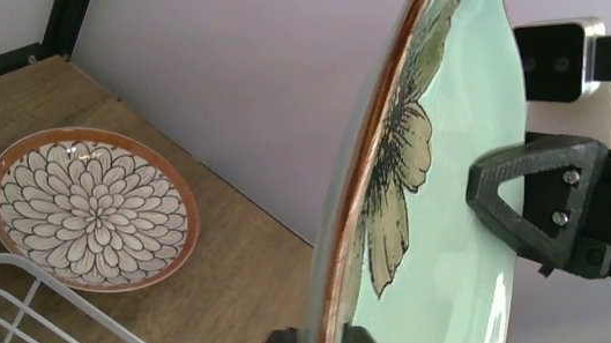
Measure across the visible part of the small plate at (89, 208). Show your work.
Actual size ≈ 20.6 cm
Edges: (1, 153), (185, 261)
Size in pixels = √((185 − 1)² + (261 − 153)²) = 213 px
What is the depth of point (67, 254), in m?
0.439
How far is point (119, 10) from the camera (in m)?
0.625
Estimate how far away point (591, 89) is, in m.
0.238
